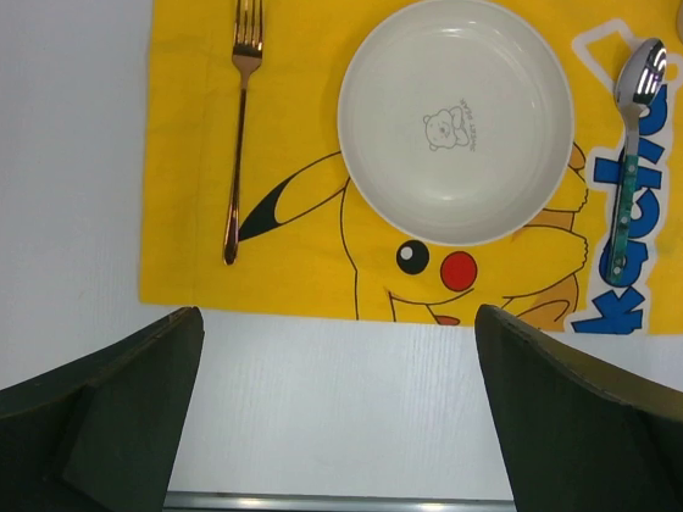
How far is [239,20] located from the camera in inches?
14.72

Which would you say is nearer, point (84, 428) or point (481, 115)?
point (84, 428)

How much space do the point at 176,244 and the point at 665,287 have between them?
44.5 centimetres

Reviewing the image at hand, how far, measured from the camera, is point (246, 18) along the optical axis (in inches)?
14.72

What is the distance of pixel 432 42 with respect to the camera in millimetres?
400

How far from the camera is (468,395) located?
431mm

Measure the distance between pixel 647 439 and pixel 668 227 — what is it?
46.2 centimetres

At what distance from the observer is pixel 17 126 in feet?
1.18

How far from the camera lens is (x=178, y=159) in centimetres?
37.8

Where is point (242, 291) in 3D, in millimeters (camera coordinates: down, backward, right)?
(30, -393, -82)

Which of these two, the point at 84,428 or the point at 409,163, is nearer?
the point at 84,428

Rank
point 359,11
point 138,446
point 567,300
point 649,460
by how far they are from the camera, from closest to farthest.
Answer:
point 649,460, point 138,446, point 359,11, point 567,300

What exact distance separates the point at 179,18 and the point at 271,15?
7.2cm

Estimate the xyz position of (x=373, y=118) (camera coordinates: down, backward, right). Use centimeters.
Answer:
(-11.5, -39.8, 2.7)

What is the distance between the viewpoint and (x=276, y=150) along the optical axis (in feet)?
1.27

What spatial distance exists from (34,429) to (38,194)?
1.184 feet

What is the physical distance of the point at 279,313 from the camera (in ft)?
1.31
